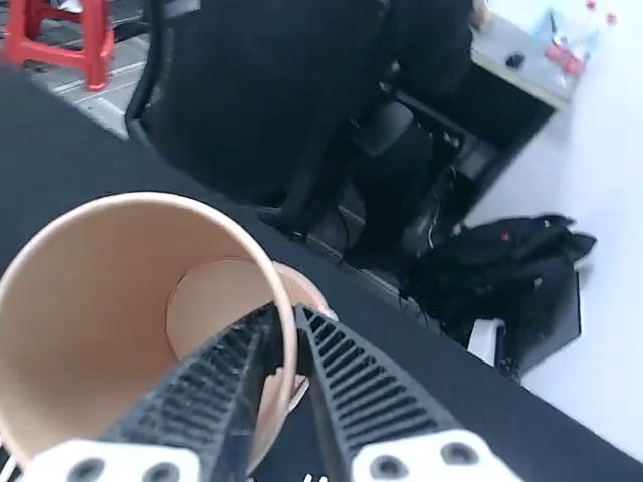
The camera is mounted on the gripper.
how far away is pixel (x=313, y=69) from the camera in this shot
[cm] 66 cm
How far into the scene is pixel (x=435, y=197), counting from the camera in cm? 124 cm
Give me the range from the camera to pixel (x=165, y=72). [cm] 80 cm
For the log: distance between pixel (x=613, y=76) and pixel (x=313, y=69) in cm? 78 cm
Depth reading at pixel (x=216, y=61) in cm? 70 cm
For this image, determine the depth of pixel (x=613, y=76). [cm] 103 cm
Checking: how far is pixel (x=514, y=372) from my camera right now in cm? 89 cm
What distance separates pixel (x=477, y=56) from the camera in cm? 105 cm
